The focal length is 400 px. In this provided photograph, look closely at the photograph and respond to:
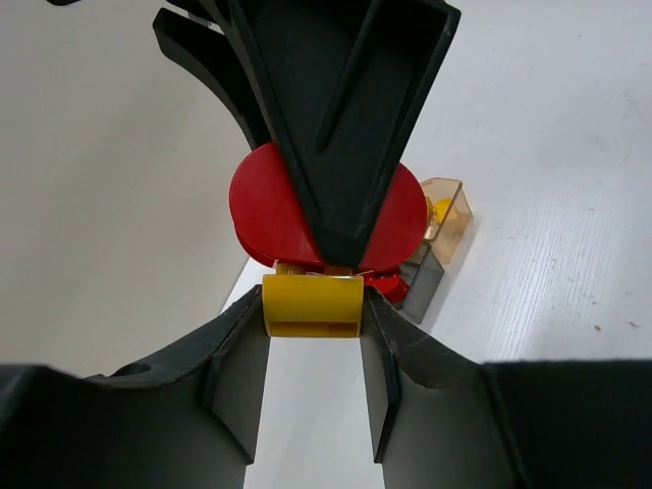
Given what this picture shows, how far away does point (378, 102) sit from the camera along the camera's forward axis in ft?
0.39

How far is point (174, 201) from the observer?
1.817ft

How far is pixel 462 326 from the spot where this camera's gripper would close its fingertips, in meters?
0.32

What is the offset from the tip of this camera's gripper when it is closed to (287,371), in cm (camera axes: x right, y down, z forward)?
(-4.8, 14.2, 37.0)

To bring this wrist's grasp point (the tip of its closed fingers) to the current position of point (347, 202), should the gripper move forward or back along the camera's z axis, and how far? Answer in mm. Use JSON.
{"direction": "back", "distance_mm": 32}

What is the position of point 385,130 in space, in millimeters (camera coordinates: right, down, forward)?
(17, -36, 120)

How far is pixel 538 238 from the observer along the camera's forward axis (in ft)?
1.41

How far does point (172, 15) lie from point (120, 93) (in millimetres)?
385

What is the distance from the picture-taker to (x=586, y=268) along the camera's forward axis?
0.39 meters

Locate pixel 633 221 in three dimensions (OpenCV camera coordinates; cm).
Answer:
(30.0, -2.8, 38.8)

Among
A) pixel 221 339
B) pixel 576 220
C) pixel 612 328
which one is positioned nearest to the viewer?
pixel 221 339

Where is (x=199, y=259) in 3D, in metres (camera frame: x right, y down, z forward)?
(-0.195, 0.014, 0.598)

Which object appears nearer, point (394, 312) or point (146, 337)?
point (394, 312)

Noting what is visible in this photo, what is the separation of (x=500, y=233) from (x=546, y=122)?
0.16 meters

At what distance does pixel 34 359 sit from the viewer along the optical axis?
1.502 ft

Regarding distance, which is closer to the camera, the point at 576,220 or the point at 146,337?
the point at 576,220

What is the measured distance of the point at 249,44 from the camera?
111 millimetres

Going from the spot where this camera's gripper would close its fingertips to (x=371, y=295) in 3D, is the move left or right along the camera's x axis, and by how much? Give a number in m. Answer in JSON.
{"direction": "right", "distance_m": 0.019}

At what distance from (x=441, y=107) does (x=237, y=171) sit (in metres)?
0.55

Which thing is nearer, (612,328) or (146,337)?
(612,328)

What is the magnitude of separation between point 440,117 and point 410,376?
0.58 meters

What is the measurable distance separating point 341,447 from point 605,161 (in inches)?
16.76

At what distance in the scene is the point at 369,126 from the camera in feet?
0.39

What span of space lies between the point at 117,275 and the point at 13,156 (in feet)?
0.57

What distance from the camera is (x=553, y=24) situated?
55.6 centimetres

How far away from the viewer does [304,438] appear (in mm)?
465

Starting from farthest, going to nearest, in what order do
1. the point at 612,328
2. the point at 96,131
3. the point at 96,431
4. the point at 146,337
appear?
the point at 146,337
the point at 96,131
the point at 612,328
the point at 96,431
